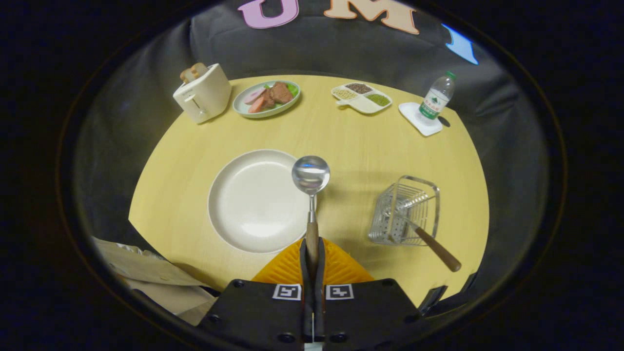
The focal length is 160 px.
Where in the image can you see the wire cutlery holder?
[407, 209]

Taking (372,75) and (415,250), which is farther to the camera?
(372,75)

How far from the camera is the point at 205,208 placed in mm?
286

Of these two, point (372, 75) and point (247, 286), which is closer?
point (247, 286)

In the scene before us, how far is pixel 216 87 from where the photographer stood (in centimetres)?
33.8

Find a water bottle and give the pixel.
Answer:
(436,100)

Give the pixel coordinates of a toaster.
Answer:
[202, 92]

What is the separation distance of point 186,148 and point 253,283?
50.9cm

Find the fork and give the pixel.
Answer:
(429, 241)

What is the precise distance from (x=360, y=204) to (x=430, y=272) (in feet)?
0.797

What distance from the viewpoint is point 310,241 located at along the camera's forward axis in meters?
0.130

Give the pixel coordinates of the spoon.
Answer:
[310, 175]

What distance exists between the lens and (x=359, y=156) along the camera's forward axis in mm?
335

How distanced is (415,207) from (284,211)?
24.4 cm

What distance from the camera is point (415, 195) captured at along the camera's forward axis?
25.3 cm

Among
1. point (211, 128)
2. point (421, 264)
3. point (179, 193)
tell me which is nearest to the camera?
point (421, 264)

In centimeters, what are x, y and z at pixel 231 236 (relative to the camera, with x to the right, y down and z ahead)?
(-15.4, 11.6, 25.0)

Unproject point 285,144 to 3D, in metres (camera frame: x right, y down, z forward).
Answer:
(-0.068, -0.098, 0.354)

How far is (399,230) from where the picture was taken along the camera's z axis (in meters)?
0.256

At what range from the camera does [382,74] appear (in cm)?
48.7

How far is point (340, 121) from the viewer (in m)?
0.385

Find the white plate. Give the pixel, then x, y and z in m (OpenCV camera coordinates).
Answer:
[243,204], at (-0.138, 0.051, 0.285)

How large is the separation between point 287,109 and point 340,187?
30.3cm
